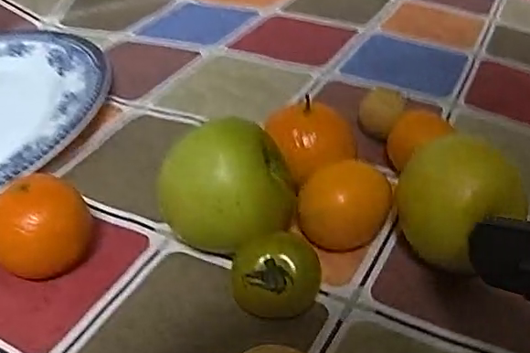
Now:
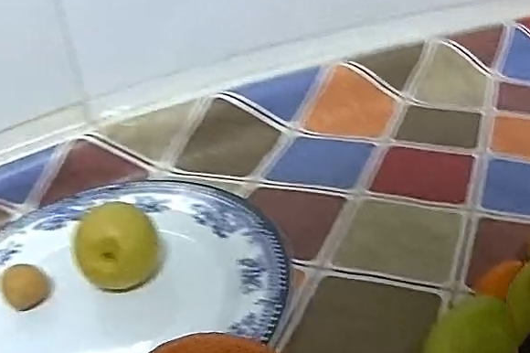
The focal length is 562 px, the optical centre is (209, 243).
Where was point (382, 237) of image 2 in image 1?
[213, 85]
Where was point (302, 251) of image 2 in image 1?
[131, 93]
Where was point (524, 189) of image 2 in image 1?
[399, 64]
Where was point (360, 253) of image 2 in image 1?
[184, 97]
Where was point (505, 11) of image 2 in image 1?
out of view
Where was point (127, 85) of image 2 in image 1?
out of view
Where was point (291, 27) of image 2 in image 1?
out of view
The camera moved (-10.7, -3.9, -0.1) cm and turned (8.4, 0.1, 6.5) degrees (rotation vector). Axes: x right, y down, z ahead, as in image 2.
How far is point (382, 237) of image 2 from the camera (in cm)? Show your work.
Match in image 1: (213, 85)
Lens distortion: too large to triangulate
Depth by eye: about 32.3 cm
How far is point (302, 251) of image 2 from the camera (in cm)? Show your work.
Match in image 1: (131, 93)
Lens distortion: small
With the camera's turn undone = (131, 93) rotated by (-8.4, -0.1, -6.5) degrees = (121, 188)
Parallax in x = 121 - 302 = -181 px
Pixels from centre = 121 - 209 = -88 px
Depth = (focal length * move right - pixels from centre * move ahead) / parallax = (562 * (-10.7) - (-88) * (-0.1)) / (-181) = (-6013.4 - 8.8) / (-181) = -6022.2 / (-181) = 33.3 cm
